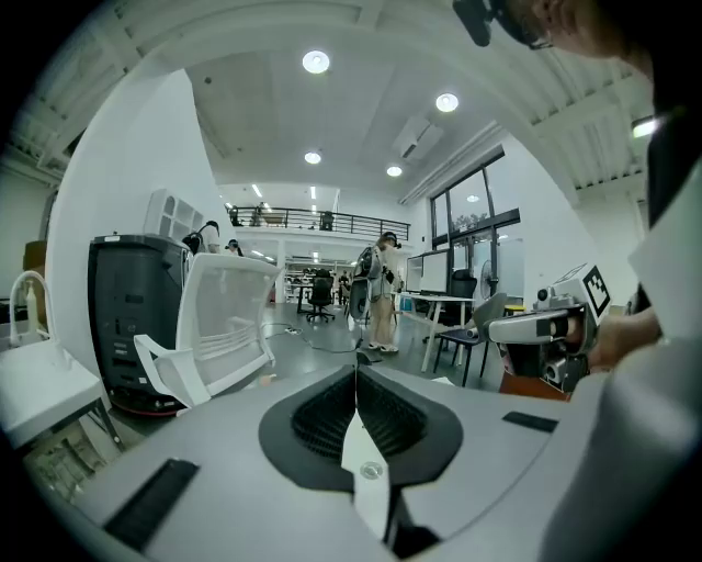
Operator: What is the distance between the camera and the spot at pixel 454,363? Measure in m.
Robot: 1.59 metres
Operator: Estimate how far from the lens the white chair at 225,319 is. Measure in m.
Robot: 0.55 metres
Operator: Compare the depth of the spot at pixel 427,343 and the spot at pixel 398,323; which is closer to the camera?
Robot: the spot at pixel 427,343
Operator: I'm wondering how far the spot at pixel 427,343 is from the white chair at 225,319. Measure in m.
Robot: 2.50 metres
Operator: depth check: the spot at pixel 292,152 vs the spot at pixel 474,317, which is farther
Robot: the spot at pixel 292,152
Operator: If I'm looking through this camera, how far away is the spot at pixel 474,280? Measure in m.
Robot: 2.10 metres
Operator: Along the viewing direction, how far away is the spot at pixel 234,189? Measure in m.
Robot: 5.42 metres
